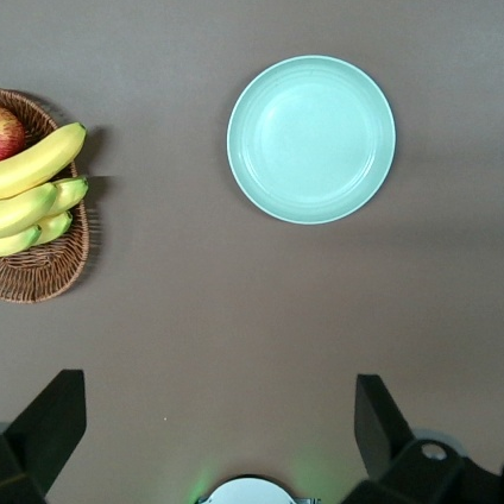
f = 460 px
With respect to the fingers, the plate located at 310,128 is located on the right.
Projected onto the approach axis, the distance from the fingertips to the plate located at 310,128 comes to 0.41 m.
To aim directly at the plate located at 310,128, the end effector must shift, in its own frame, up.
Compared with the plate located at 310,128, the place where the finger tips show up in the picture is lower.
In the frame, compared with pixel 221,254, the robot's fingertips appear lower.
